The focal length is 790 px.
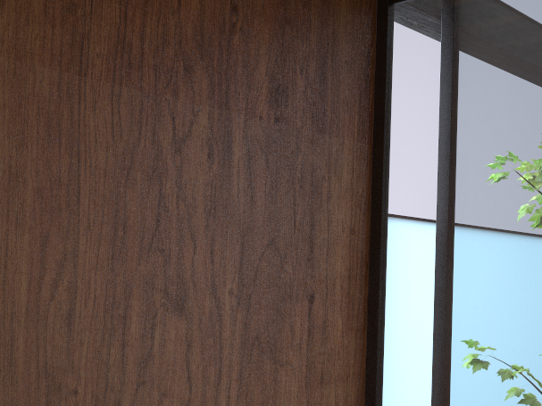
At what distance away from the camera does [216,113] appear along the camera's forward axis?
2.16m

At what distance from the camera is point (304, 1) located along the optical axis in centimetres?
244

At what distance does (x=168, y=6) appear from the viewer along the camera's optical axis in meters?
2.05

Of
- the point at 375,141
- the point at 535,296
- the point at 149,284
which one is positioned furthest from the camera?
the point at 375,141

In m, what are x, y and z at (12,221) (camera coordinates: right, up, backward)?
(-0.56, -0.04, -1.72)

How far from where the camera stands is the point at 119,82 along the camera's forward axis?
1.93m

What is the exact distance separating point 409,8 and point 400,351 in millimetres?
1124

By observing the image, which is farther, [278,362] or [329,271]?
[329,271]

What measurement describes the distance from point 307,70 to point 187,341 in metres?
0.92

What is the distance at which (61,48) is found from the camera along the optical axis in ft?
5.98

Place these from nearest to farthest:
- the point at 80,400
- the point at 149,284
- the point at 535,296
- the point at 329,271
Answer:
the point at 80,400 → the point at 149,284 → the point at 535,296 → the point at 329,271

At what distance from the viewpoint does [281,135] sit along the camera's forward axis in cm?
234

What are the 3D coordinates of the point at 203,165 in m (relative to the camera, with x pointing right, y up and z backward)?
(-0.18, 0.10, -2.12)

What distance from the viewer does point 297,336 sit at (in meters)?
2.36

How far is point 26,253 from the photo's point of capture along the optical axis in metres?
1.74

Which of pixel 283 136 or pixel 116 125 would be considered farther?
pixel 283 136

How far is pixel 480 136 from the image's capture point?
2403 mm

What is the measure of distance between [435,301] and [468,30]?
0.85 meters

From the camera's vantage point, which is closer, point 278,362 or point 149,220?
point 149,220

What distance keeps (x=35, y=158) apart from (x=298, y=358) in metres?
1.02

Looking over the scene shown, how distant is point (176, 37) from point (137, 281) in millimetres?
638

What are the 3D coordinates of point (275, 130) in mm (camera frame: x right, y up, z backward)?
(13, 211, -2324)

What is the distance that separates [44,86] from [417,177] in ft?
4.11
